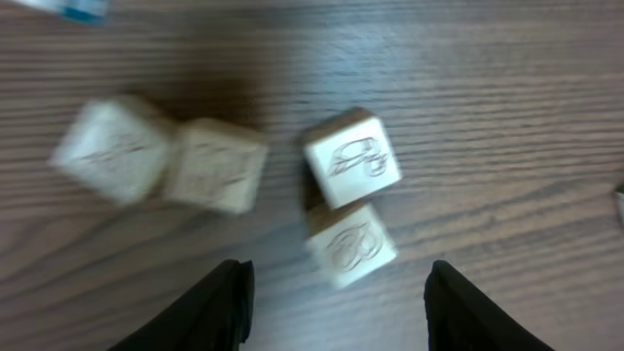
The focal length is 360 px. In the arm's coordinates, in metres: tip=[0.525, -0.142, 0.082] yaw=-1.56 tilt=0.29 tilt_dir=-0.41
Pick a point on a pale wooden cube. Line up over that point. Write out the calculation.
Pale wooden cube: pixel (222, 150)
Where the gripper would land: (305, 191)
Offset right in the picture ≈ -0.034 m
Offset up in the picture ≈ 0.026 m
Picture right, in the arm's axes = (cos(yaw), sin(yaw)) = (cos(-1.56), sin(-1.56)) = (0.011, -1.000)
Picture up, in the arm's axes = (-sin(yaw), cos(yaw)) = (1.000, 0.011)
Move = offset right × picture right + offset up × picture up = -0.034 × (0.011, -1.000) + 0.026 × (1.000, 0.011) = (0.026, 0.034) m
Goal = tip + move = (0.525, -0.142) + (0.026, 0.034) = (0.551, -0.108) m
Distance to move = √(0.026² + 0.034²) = 0.043 m
Already lined up (within 0.02 m)? 0.043 ≥ 0.02, so no
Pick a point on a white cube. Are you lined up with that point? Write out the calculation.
White cube: pixel (349, 243)
Where the gripper would land: (305, 191)
Offset right in the picture ≈ 0.017 m
Offset up in the picture ≈ -0.014 m
Picture right, in the arm's axes = (cos(yaw), sin(yaw)) = (cos(-1.56), sin(-1.56)) = (0.011, -1.000)
Picture up, in the arm's axes = (-sin(yaw), cos(yaw)) = (1.000, 0.011)
Move = offset right × picture right + offset up × picture up = 0.017 × (0.011, -1.000) + (-0.014) × (1.000, 0.011) = (-0.014, -0.017) m
Goal = tip + move = (0.525, -0.142) + (-0.014, -0.017) = (0.511, -0.159) m
Distance to move = √((-0.014)² + (-0.017)²) = 0.022 m
Lined up (within 0.02 m)? 0.022 ≥ 0.02, so no
